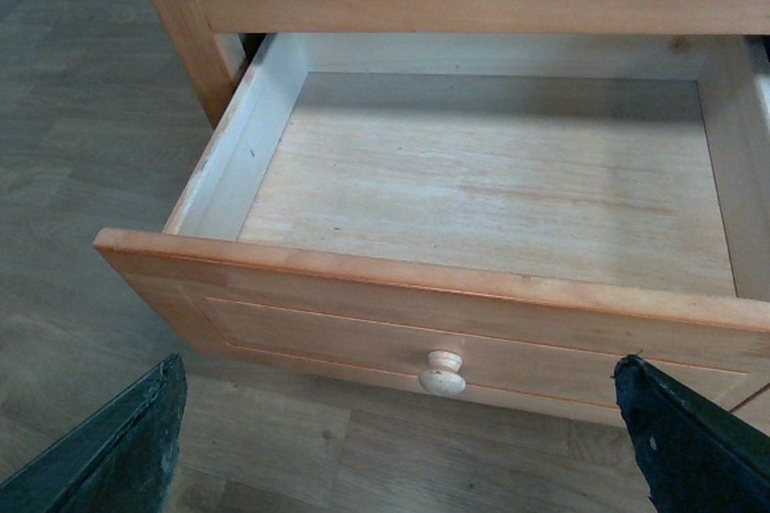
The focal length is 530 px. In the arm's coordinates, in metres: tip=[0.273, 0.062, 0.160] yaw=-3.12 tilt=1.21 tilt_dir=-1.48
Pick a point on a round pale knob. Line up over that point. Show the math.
Round pale knob: pixel (440, 381)
Spot straight below the gripper: below the image
Offset right in the image: about 0.011 m
Offset up in the image: about 0.072 m
Image right, in the arm's axes = (cos(yaw), sin(yaw)) = (cos(-3.12), sin(-3.12)) = (-1.000, -0.022)
Image up, in the arm's axes = (-sin(yaw), cos(yaw)) = (0.022, -1.000)
Move = offset right * image right + offset up * image up = 0.011 * (-1.000, -0.022) + 0.072 * (0.022, -1.000) = (-0.009, -0.072) m
Target = tip + move = (0.273, 0.062) + (-0.009, -0.072) = (0.264, -0.010) m
Distance to move = sqrt((-0.009)^2 + (-0.072)^2) = 0.073 m
Lined up to begin with (within 0.02 m)? 0.073 >= 0.02, so no
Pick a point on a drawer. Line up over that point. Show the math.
Drawer: pixel (539, 209)
Spot straight below the gripper: below the image
Offset right in the image: about 0.094 m
Offset up in the image: about 0.212 m
Image right, in the arm's axes = (cos(yaw), sin(yaw)) = (cos(-3.12), sin(-3.12)) = (-1.000, -0.022)
Image up, in the arm's axes = (-sin(yaw), cos(yaw)) = (0.022, -1.000)
Move = offset right * image right + offset up * image up = 0.094 * (-1.000, -0.022) + 0.212 * (0.022, -1.000) = (-0.089, -0.214) m
Target = tip + move = (0.273, 0.062) + (-0.089, -0.214) = (0.184, -0.152) m
Distance to move = sqrt((-0.089)^2 + (-0.214)^2) = 0.232 m
Lined up to begin with (within 0.02 m)? 0.232 >= 0.02, so no
